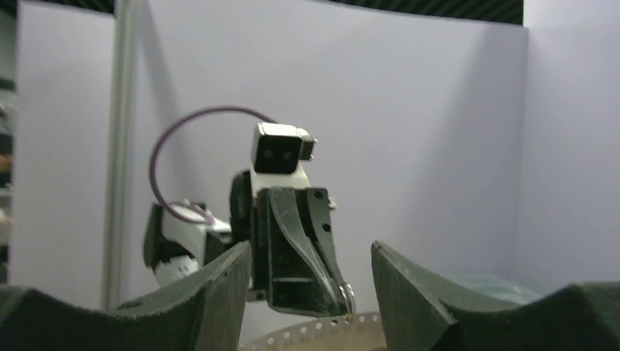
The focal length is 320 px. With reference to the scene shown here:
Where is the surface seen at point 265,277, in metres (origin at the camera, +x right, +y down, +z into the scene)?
(-0.042, 0.082, 0.268)

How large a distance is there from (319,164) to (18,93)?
2.715 ft

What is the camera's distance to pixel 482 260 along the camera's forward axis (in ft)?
2.908

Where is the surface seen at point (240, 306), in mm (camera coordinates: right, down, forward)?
(-28, 47, 119)

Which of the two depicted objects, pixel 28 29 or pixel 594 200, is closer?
pixel 594 200

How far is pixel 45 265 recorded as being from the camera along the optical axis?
0.858 meters

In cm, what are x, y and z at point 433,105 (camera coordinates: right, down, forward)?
(31.7, -20.1, 85.6)

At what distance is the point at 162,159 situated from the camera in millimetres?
761

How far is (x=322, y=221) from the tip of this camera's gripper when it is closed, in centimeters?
11.5

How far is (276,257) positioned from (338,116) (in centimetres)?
61.4

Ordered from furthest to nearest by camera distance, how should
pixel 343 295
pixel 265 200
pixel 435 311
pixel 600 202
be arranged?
pixel 600 202, pixel 265 200, pixel 343 295, pixel 435 311

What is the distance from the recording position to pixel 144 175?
752 mm

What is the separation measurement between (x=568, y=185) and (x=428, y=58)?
0.464m

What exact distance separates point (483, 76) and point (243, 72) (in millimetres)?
653

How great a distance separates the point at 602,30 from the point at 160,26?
100.8 cm

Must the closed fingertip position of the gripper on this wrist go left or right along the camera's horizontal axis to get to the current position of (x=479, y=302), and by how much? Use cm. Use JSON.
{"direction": "right", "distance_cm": 3.9}

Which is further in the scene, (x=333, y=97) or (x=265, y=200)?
(x=333, y=97)

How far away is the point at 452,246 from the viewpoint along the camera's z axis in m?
0.872

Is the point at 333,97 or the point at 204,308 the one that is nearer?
the point at 204,308

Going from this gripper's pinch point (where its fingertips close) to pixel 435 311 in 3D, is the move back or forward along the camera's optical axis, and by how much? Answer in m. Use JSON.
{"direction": "back", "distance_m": 0.078}

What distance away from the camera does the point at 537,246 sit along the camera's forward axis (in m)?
0.825

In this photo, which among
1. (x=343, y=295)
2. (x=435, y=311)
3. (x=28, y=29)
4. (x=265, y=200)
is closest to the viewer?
(x=435, y=311)

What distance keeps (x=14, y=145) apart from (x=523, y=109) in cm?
140.4

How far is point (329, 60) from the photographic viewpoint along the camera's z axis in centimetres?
81.1

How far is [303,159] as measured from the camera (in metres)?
0.305

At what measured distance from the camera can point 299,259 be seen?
241mm

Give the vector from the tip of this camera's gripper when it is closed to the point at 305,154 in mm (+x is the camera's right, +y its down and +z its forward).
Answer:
(-8, -50, 153)
